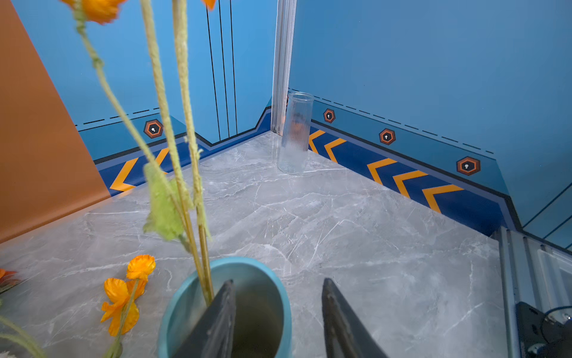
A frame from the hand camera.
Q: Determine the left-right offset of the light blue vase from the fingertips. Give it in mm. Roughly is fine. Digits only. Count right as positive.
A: -10
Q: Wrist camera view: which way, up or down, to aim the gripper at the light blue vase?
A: down
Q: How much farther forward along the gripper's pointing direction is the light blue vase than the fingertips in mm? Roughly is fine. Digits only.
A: 28
